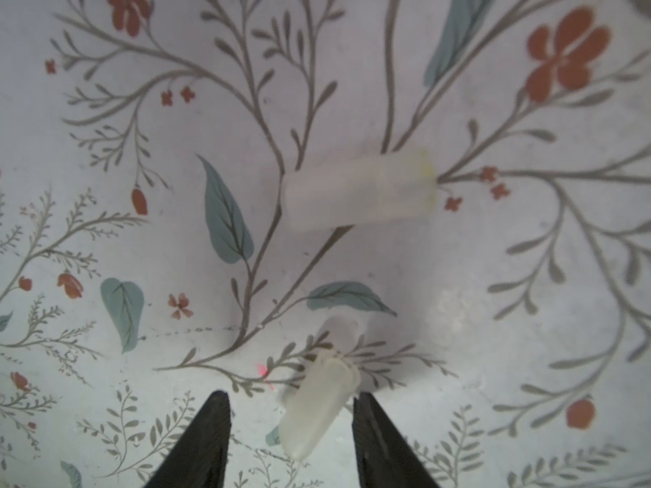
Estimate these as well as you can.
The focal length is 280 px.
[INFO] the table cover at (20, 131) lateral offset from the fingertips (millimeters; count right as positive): -95
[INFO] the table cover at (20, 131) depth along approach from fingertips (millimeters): 42
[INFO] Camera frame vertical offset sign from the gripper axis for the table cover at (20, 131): up
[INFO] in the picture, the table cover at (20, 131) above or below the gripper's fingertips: above
